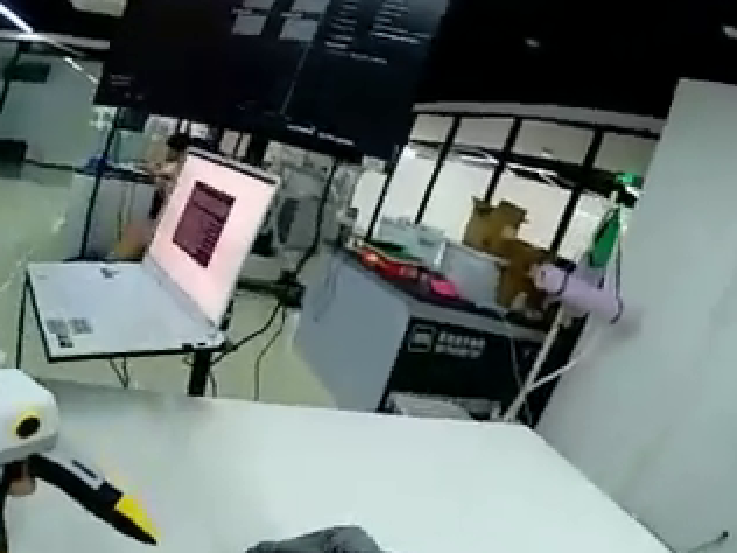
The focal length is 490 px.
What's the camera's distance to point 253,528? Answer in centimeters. 50.1 cm
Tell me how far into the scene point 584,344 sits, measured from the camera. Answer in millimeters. 2647 mm
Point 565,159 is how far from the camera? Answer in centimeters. 375.0 cm
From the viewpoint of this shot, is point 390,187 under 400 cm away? no
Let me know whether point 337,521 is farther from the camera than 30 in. no
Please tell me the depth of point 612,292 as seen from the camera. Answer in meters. 2.253 m
